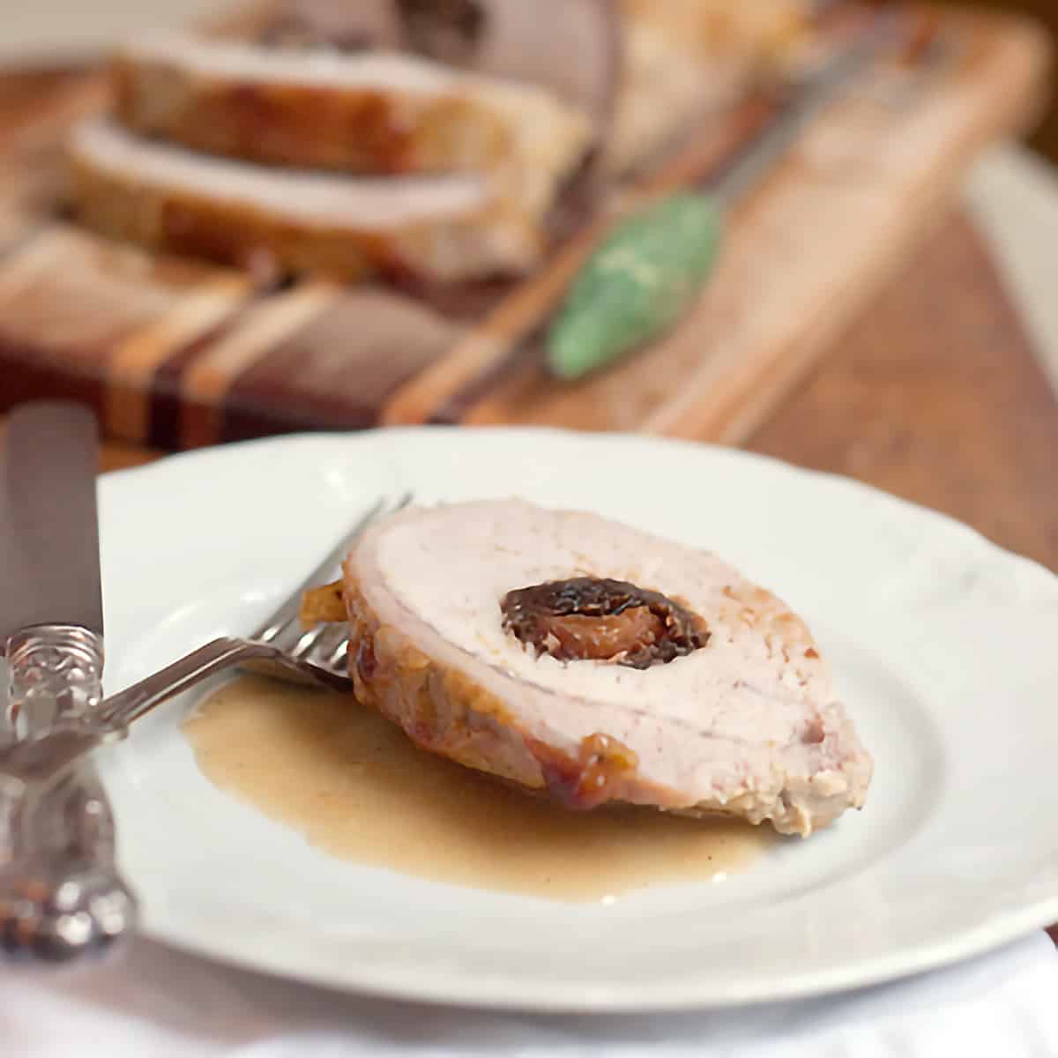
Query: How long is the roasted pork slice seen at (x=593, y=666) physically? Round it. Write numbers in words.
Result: Twelve centimetres.
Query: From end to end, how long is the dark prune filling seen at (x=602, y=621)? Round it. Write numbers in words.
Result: Five centimetres.
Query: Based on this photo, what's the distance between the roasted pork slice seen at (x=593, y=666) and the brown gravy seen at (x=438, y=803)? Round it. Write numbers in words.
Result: Five centimetres.
